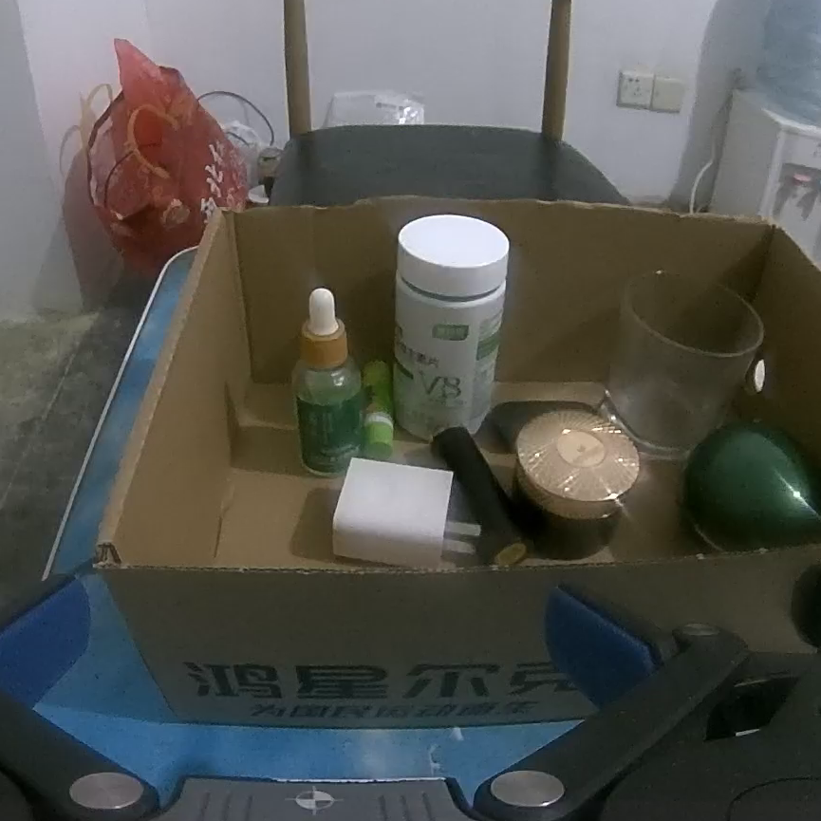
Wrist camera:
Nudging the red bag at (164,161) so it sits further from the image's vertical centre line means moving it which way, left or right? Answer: left
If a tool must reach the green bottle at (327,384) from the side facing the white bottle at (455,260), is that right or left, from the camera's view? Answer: right
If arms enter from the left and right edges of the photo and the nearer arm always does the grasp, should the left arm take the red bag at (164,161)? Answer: yes
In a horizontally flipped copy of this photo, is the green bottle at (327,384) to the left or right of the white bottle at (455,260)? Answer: right
